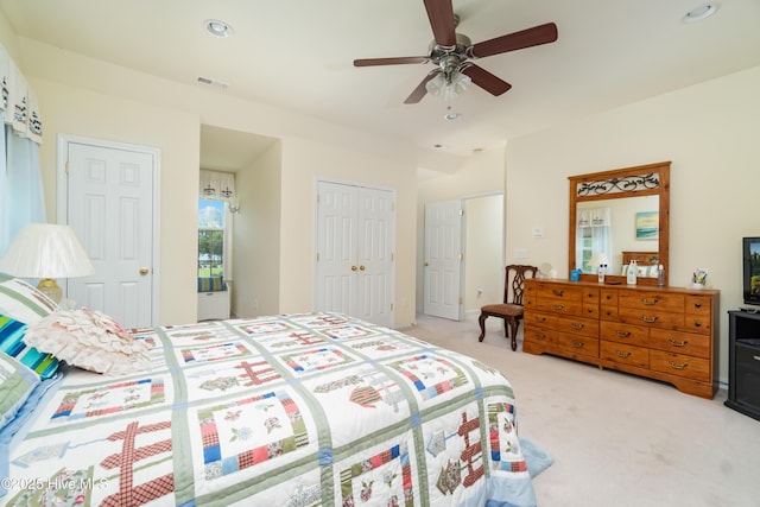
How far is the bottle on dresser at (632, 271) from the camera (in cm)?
334.2
